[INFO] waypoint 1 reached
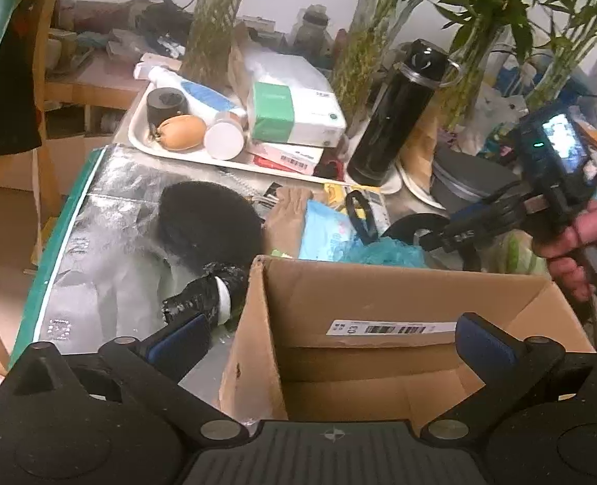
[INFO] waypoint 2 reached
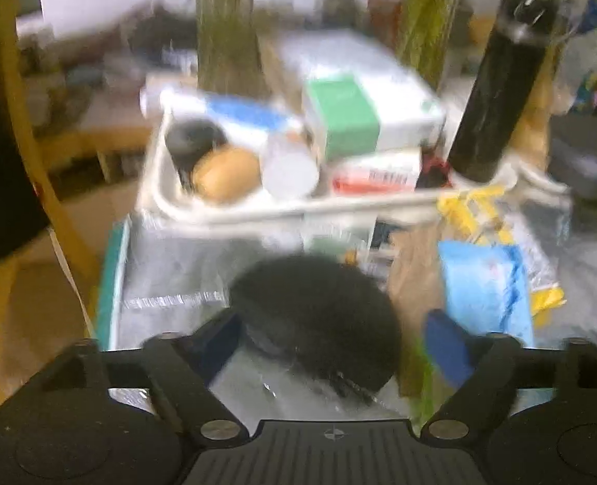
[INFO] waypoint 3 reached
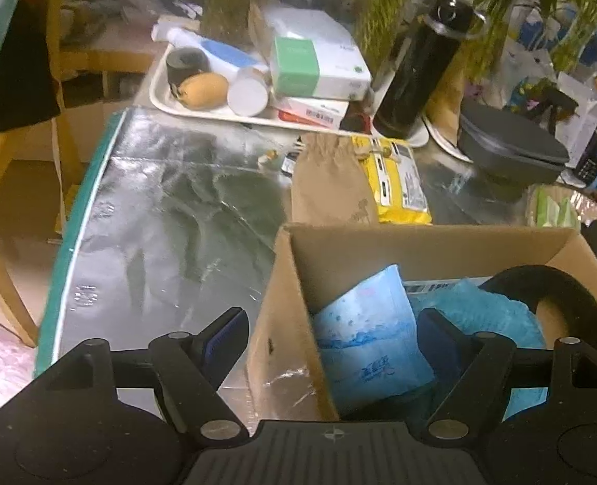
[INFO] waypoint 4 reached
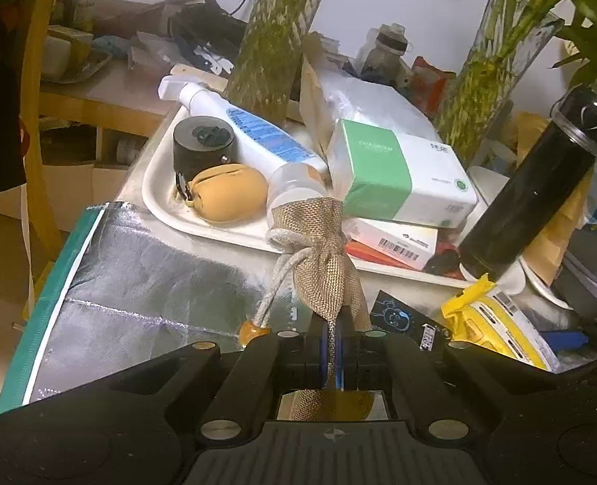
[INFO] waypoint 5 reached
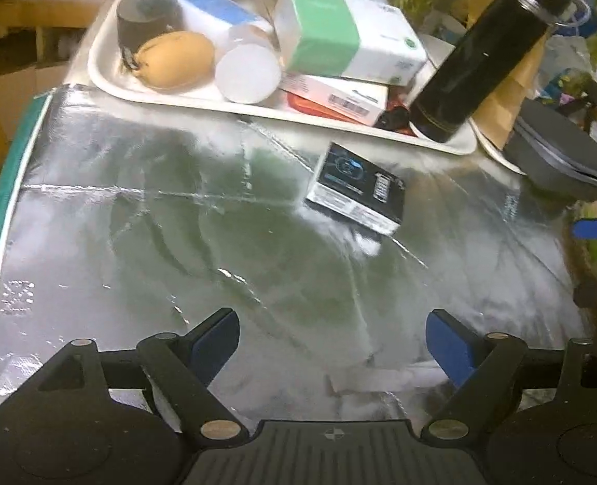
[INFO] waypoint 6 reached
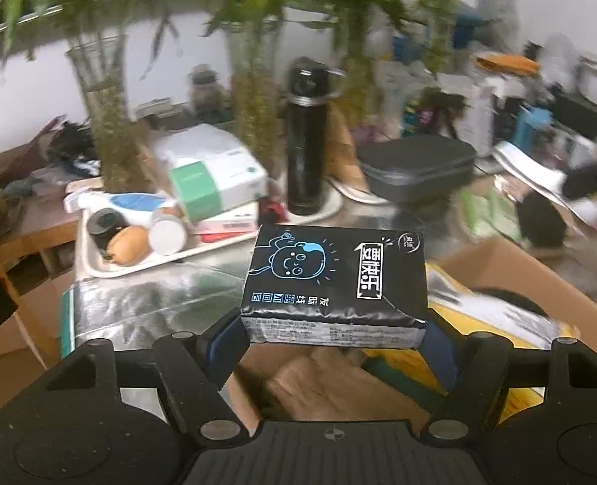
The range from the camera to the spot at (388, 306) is 13.1 cm.
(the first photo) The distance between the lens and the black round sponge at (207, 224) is 38.3 cm.
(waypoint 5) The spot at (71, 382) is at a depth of 7.7 cm.
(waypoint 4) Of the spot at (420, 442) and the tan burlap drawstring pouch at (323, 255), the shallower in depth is the spot at (420, 442).
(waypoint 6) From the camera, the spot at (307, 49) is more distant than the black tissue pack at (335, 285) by 97.1 cm.
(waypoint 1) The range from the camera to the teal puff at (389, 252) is 34.7 cm.
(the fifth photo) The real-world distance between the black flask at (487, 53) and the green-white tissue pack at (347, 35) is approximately 14.7 cm.
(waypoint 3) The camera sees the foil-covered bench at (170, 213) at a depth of 38.6 cm.
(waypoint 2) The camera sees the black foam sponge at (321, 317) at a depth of 25.5 cm.
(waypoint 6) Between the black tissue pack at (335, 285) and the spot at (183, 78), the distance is 109.0 cm.
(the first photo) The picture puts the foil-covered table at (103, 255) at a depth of 36.6 cm.
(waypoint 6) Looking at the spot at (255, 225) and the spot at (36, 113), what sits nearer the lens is the spot at (255, 225).
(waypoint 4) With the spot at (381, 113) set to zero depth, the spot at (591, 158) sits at -12.5 cm.
